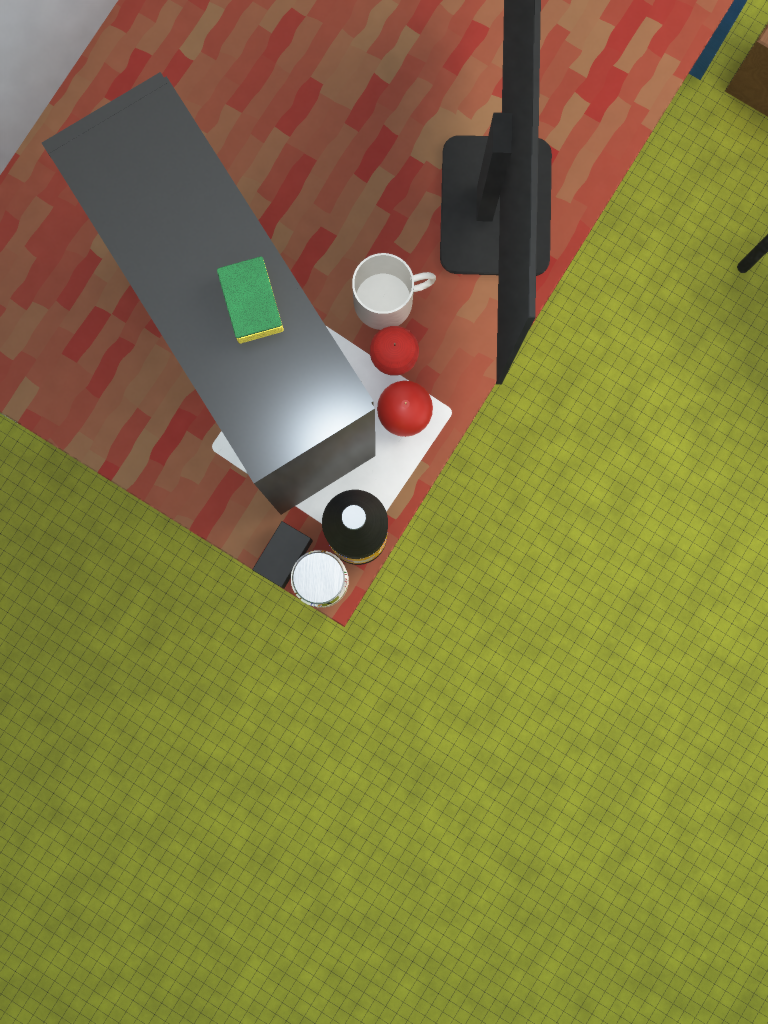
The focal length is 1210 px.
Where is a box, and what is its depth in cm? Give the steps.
Pixel: (282, 554)
Edge pixels: (268, 578), (297, 530)
Size in the image = sqrt((297 - 268)^2 + (578 - 530)^2) = 56 px
Physical size ≈ 8.3 cm
Depth = focal length * physical size / size in the image = 1210 * 8.3 / 56 = 179.3 cm
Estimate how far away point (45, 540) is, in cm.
274.2
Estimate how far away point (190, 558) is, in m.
2.74
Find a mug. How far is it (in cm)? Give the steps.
Pixel: (385, 290)
Edge pixels: (361, 319), (405, 262)
Size in the image = sqrt((405 - 361)^2 + (319 - 262)^2) = 72 px
Physical size ≈ 10.7 cm
Depth = focal length * physical size / size in the image = 1210 * 10.7 / 72 = 179.8 cm
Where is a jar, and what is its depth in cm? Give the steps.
Pixel: (319, 579)
Edge pixels: (294, 566), (345, 591)
Size in the image = sqrt((345 - 294)^2 + (591 - 566)^2) = 57 px
Physical size ≈ 8.1 cm
Depth = focal length * physical size / size in the image = 1210 * 8.1 / 57 = 171.9 cm
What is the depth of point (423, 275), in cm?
178.1
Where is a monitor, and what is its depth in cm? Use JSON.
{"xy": [508, 181], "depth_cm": 164.2}
